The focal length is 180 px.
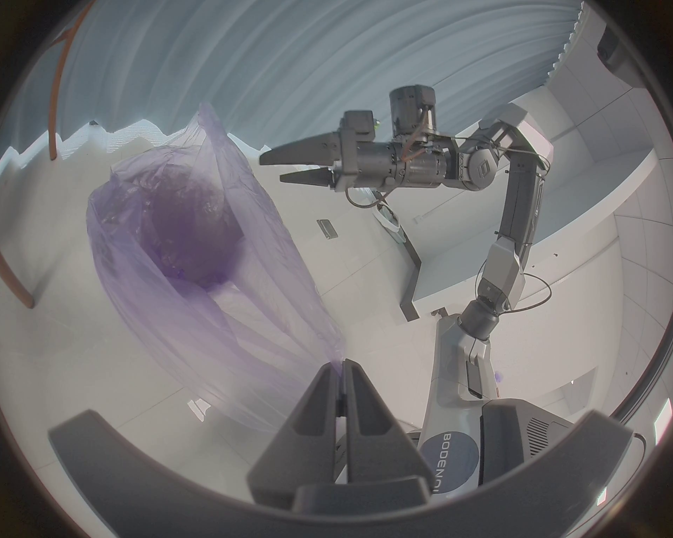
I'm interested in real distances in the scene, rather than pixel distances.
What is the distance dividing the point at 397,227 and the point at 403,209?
379 millimetres

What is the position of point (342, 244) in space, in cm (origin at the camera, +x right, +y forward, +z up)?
(3.2, 100.3, 13.8)

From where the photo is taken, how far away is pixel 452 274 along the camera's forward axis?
117.1 cm

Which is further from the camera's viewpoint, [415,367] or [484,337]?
[415,367]

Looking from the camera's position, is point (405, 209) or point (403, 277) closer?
point (403, 277)

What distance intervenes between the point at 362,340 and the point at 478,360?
50.5 centimetres

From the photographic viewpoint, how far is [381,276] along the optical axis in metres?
1.185

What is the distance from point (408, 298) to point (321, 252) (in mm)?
778

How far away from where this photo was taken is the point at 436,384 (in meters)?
0.238

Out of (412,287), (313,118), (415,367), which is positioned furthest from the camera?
(412,287)

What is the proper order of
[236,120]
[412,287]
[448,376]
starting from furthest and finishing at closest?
[412,287]
[236,120]
[448,376]

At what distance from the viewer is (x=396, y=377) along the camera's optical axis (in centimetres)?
79.5

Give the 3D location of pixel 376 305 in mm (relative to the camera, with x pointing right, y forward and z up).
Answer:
(214, 966, -197)

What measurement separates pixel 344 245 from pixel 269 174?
54.4 centimetres

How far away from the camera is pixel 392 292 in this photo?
1206 millimetres

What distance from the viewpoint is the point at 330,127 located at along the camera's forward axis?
35.00 inches

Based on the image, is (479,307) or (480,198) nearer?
(479,307)

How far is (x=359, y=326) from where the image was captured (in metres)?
0.780

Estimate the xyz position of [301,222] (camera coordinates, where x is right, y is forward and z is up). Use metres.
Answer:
(-0.160, 0.822, 0.216)

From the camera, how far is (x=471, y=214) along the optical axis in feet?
5.305

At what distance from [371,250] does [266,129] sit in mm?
964

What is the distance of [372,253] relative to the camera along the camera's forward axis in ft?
4.126

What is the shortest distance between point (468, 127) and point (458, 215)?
0.959m
